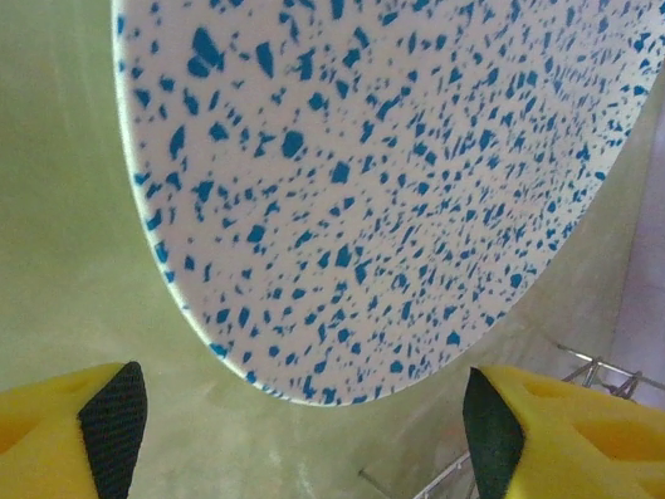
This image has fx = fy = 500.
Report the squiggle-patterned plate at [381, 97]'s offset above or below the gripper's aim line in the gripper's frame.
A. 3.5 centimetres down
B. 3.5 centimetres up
B
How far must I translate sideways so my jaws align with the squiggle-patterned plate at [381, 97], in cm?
1.9 centimetres right
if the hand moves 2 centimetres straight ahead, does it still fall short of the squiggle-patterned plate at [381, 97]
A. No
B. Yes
B
